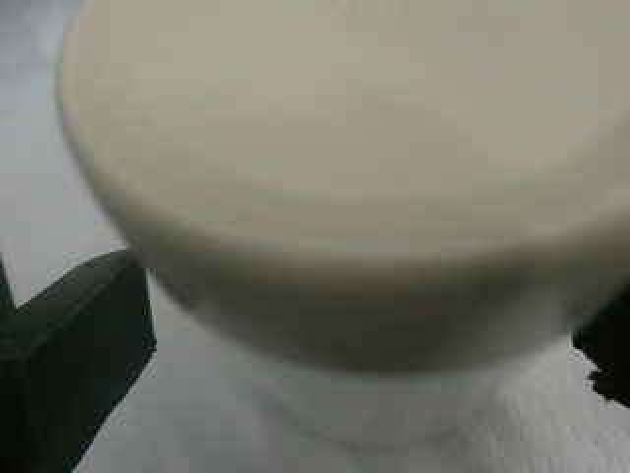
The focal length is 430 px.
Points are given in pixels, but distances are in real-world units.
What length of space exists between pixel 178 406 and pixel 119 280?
83mm

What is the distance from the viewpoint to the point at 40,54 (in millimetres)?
258

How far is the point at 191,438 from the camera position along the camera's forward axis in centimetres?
13.5

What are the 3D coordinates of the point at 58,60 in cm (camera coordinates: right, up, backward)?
(-15.0, 10.3, -25.0)

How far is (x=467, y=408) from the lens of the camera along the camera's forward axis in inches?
5.08

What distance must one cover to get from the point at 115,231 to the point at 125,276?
0.385 feet

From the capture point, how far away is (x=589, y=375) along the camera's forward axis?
12.9 cm

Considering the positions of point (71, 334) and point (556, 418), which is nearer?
point (71, 334)

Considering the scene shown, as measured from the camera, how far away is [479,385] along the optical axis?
132 mm

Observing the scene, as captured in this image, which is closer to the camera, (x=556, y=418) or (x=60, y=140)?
(x=556, y=418)

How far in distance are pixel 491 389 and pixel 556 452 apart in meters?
0.02

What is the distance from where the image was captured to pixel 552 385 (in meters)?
0.13

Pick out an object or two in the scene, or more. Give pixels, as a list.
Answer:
- tub (378, 198)

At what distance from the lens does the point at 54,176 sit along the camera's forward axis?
20.3 cm

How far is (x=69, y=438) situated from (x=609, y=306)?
9.3 cm

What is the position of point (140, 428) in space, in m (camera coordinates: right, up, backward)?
(-0.056, -0.062, -0.138)

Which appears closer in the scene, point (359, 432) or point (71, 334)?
point (71, 334)

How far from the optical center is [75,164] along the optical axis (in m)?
0.20
